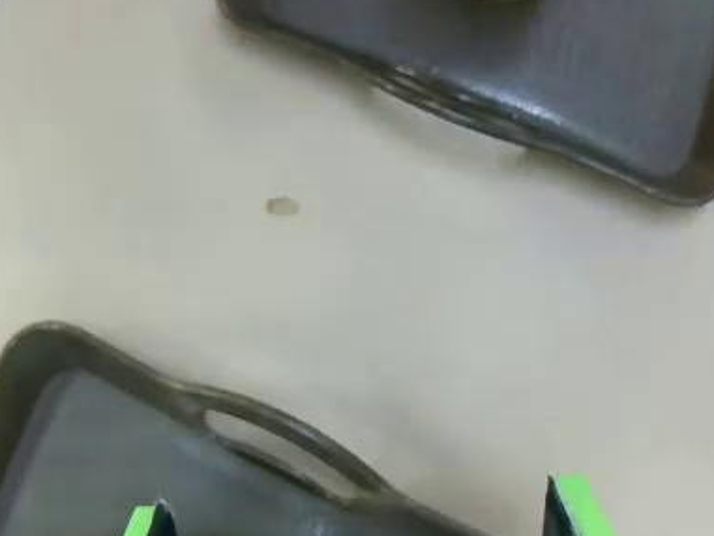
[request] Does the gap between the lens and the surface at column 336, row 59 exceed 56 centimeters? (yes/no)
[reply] No
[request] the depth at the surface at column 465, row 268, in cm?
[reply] 32.8 centimeters.
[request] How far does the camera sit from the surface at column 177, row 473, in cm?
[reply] Roughly 31.4 centimeters.
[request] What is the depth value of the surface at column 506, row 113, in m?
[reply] Its depth is about 0.338 meters.
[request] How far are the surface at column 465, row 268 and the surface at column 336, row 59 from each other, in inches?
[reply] Estimated: 4.9 inches.
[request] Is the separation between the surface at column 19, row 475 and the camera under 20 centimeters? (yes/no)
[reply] No
